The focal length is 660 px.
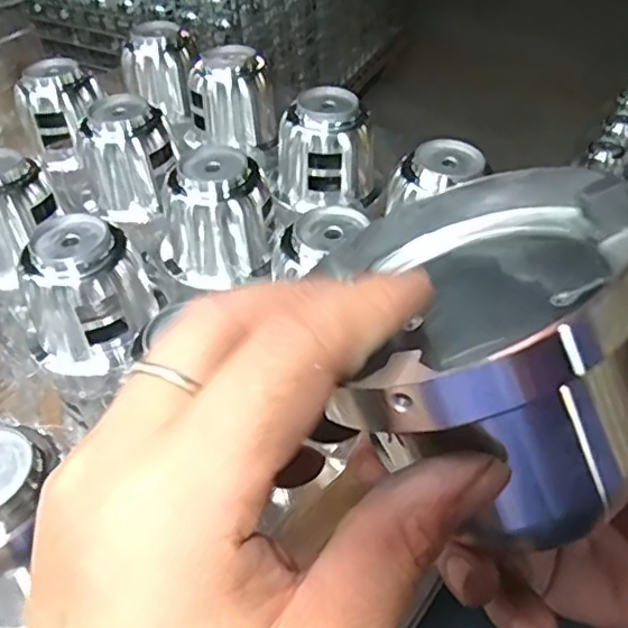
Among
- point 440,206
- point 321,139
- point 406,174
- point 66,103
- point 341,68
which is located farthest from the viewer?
point 341,68

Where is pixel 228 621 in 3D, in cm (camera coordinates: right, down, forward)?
(-1.4, 5.1, 11.0)

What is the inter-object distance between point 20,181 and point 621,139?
116.4 centimetres

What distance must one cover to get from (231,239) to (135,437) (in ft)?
1.084

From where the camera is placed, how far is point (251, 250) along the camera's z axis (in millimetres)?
453

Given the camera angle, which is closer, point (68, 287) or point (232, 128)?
point (68, 287)

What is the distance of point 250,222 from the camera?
0.441 m

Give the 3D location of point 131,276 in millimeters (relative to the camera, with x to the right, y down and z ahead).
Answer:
(-112, -23, 402)

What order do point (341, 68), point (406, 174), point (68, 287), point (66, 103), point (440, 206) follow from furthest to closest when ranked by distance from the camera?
point (341, 68) > point (66, 103) > point (406, 174) > point (68, 287) > point (440, 206)

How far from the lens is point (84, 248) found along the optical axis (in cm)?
37.9

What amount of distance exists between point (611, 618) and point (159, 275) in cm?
33.7

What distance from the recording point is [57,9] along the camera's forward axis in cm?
192.2

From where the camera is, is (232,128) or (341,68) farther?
(341,68)

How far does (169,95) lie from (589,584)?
0.544 m

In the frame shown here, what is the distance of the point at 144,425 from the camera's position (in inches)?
4.86

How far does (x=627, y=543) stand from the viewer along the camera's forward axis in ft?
0.670

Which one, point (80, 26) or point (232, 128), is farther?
point (80, 26)

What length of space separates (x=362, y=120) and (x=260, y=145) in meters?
0.115

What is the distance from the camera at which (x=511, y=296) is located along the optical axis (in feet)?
0.658

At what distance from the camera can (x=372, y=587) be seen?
0.408 ft

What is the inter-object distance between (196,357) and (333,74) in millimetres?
2842

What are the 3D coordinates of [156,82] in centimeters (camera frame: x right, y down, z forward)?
(-14.6, -21.5, 60.8)

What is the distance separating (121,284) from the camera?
396 mm
